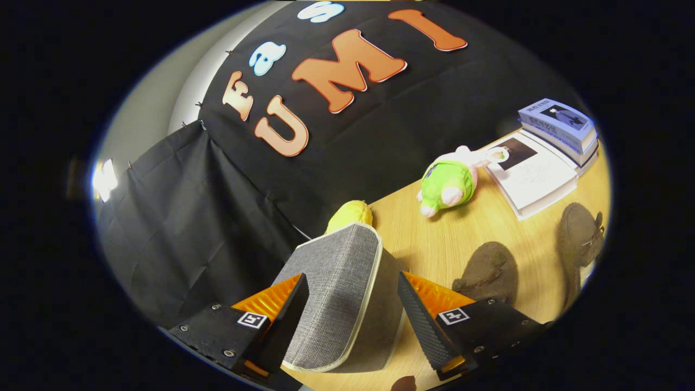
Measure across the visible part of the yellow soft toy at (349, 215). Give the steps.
Physical size ~ 13.3 cm
Opposite edges: (330, 219), (371, 211)
Apparent size = sqrt((371 - 330)**2 + (219 - 211)**2) = 42 px
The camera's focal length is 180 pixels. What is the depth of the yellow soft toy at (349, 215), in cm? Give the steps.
Depth = focal length * physical size / apparent size = 180 * 13.3 / 42 = 57.0 cm
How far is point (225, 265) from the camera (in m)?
0.74
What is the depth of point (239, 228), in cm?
88.0
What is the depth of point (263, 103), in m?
0.65
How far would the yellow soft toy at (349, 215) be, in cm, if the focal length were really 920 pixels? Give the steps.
Depth = focal length * physical size / apparent size = 920 * 13.3 / 42 = 291.3 cm
